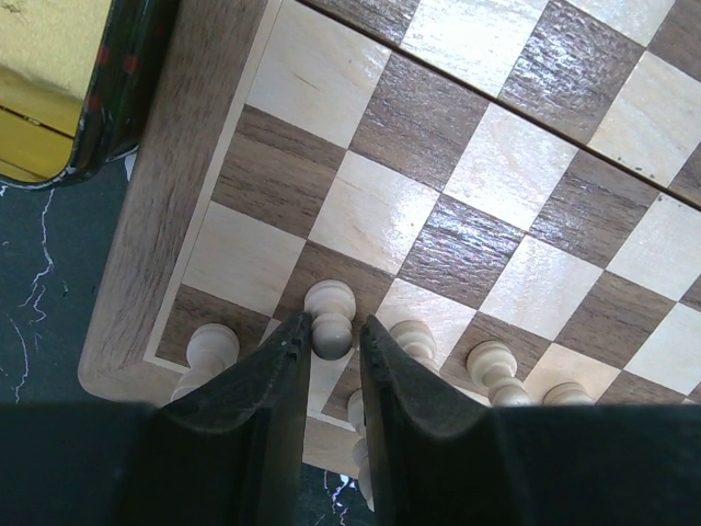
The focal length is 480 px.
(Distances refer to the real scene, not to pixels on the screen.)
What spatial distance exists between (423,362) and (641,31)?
0.11 meters

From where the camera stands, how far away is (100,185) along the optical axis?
159mm

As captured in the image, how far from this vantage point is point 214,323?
0.15 metres

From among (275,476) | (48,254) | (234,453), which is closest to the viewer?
(234,453)

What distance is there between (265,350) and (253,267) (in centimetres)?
4.5

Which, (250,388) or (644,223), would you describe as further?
(644,223)

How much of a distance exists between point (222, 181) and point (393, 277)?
60mm

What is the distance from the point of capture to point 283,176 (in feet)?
0.45

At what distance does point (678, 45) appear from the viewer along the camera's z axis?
12.9cm

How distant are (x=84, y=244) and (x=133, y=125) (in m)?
0.06

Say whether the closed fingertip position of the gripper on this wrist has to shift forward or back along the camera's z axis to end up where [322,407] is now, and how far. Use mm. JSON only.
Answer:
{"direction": "forward", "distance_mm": 20}

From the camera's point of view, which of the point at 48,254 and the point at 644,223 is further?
the point at 48,254

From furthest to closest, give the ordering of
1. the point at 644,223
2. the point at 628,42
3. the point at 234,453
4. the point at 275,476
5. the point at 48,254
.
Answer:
the point at 48,254 → the point at 644,223 → the point at 628,42 → the point at 275,476 → the point at 234,453

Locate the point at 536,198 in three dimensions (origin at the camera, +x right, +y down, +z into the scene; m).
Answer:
(0.056, -0.019, 0.143)

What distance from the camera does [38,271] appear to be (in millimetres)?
170

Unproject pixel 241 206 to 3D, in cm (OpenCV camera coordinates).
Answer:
(-3.2, -1.7, 13.9)

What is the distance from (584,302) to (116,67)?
0.15 m

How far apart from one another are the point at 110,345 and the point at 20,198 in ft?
0.20

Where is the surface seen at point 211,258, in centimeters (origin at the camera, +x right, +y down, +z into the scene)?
(-4.3, -0.1, 14.5)

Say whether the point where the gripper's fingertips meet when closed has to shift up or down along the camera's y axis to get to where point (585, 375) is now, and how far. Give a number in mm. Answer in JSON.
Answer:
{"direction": "down", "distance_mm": 21}

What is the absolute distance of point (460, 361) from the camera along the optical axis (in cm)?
16.4

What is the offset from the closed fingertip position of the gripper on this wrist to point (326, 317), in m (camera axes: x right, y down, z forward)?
(-0.002, -0.003, -0.006)

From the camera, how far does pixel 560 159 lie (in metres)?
0.14

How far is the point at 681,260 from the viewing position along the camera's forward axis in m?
0.15

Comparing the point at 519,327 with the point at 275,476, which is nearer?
the point at 275,476

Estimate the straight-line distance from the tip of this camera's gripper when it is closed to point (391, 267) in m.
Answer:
0.03

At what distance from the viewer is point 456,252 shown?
14.8 cm
